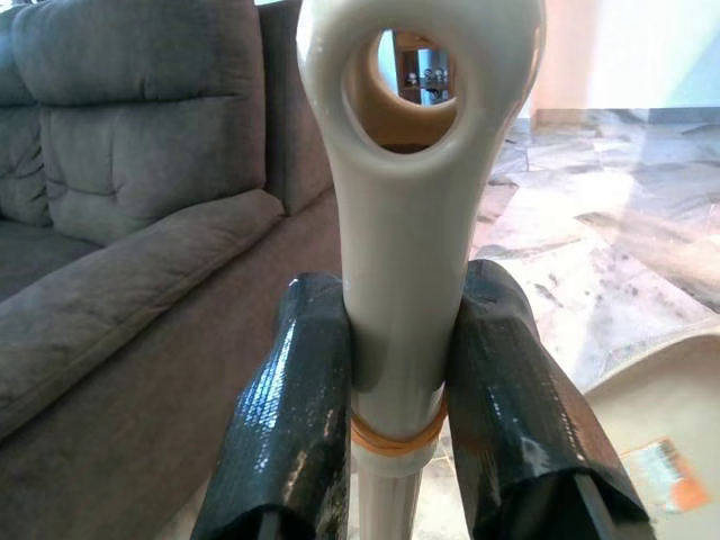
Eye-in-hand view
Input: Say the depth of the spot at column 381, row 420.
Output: About 9.6 cm.
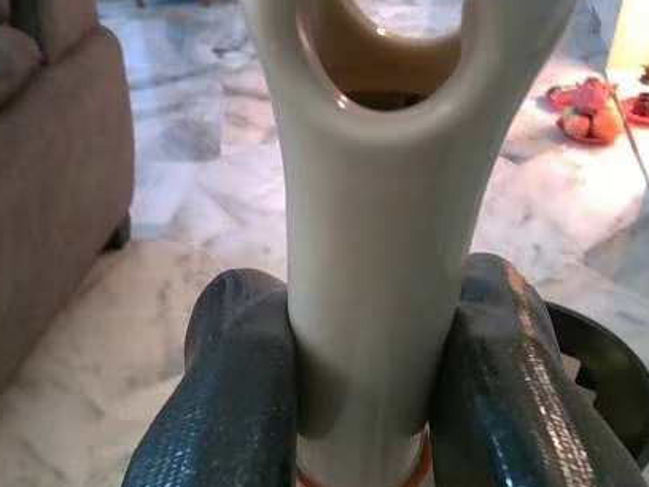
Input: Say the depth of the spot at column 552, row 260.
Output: About 126.1 cm.
